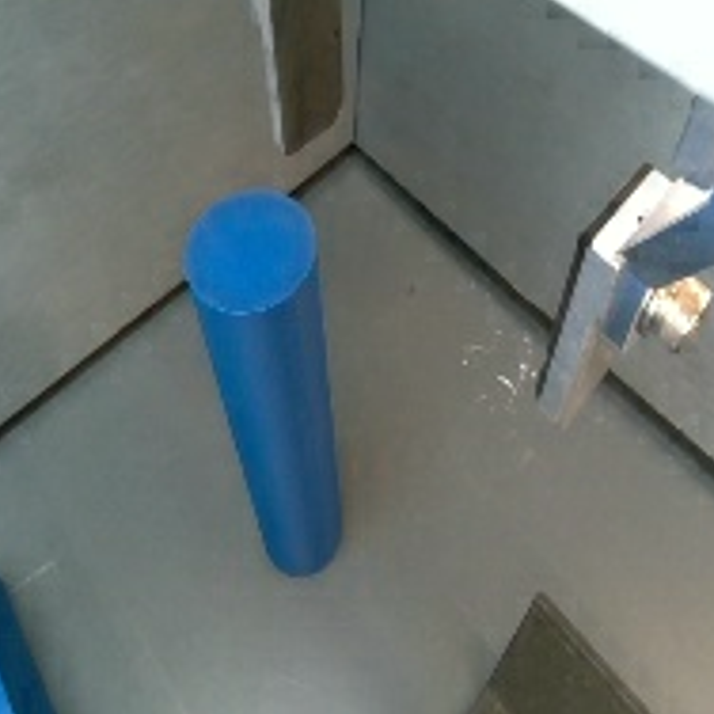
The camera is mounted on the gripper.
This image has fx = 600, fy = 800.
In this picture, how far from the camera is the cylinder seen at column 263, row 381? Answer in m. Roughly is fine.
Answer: It's 0.19 m away.
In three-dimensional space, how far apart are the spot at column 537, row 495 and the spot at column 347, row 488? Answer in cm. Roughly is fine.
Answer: Close to 10 cm.
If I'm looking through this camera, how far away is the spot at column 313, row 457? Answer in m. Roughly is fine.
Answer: Somewhere near 0.23 m.
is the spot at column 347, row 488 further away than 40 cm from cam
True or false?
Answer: false
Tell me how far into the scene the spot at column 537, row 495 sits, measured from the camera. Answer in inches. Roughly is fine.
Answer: Somewhere near 12 in.
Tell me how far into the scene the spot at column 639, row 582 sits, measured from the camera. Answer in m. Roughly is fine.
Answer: 0.28 m or so.
